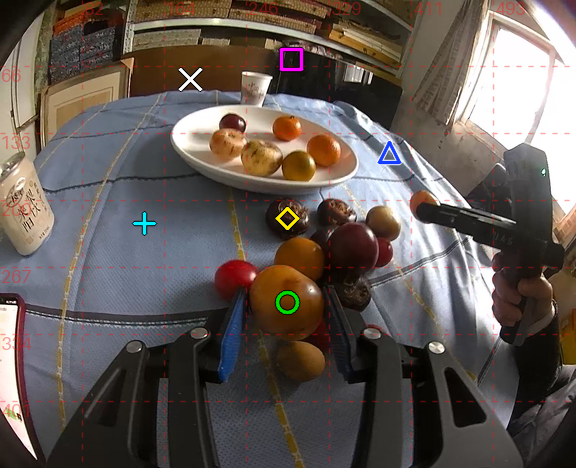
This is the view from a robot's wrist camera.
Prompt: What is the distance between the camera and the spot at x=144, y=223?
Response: 6.9 inches

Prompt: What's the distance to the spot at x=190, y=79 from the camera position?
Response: 36.4 inches

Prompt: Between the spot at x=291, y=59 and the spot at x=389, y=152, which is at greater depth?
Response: the spot at x=291, y=59

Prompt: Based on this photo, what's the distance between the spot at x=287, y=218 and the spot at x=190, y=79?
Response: 49.2 inches

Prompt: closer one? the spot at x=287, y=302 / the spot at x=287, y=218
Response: the spot at x=287, y=302

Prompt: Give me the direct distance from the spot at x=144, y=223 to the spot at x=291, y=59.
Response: 49.7 inches

